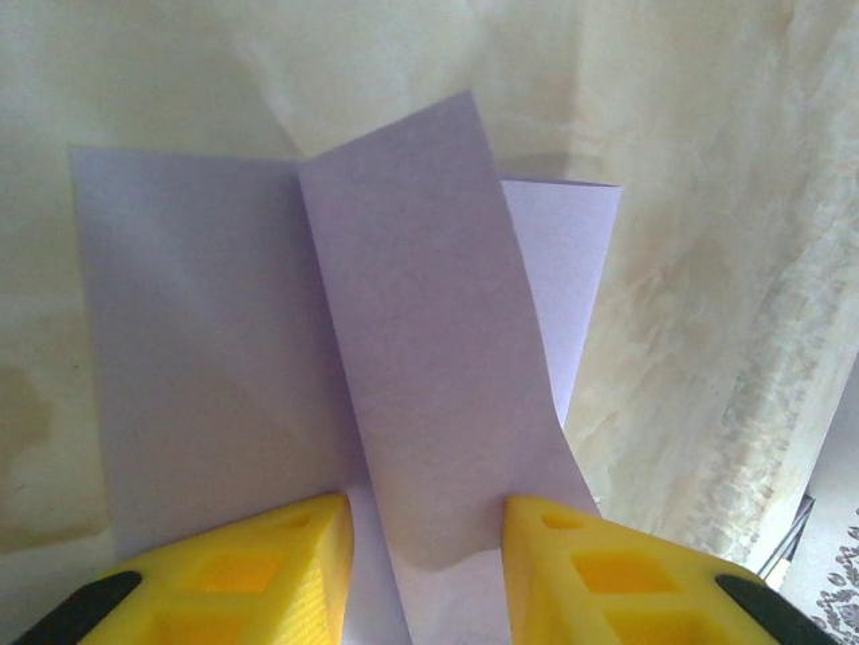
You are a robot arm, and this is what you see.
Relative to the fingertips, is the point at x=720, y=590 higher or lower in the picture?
Lower
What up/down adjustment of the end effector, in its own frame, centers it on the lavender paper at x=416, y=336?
Up by 38mm
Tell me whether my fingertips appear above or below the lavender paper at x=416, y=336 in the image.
Below
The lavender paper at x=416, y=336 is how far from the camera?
75mm
